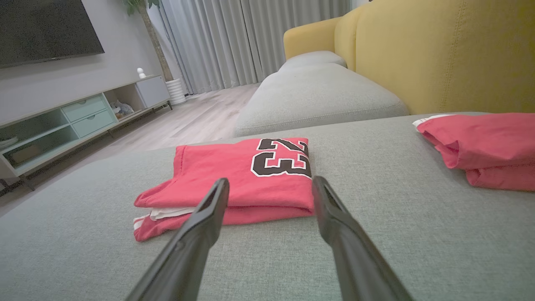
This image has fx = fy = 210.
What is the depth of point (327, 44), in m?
2.398
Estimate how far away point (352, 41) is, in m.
1.433
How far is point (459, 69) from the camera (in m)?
0.448
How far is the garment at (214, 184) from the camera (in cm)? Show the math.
Real size ≈ 21.4 cm
Endpoints: (138, 196), (310, 171)
Apparent size = sqrt((310 - 138)^2 + (196 - 171)^2) = 174 px
Distance from the camera = focal length * real size / apparent size = 210 * 21.4 / 174 = 25.8 cm
